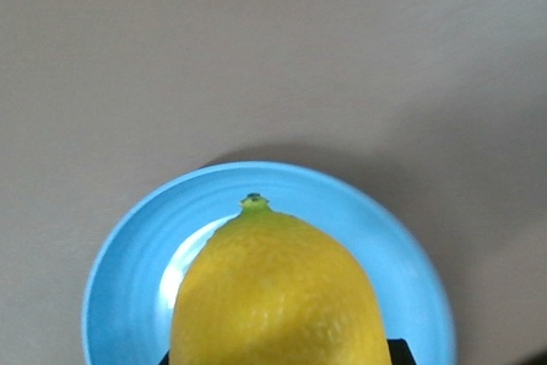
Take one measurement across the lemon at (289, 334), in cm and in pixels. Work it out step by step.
Physical size: about 5.7 cm
Edges: (171, 334), (384, 334)
Size in pixels = 384 - 171 = 213 px
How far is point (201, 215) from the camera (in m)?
0.250
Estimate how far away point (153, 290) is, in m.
0.264
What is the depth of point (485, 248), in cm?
24.9
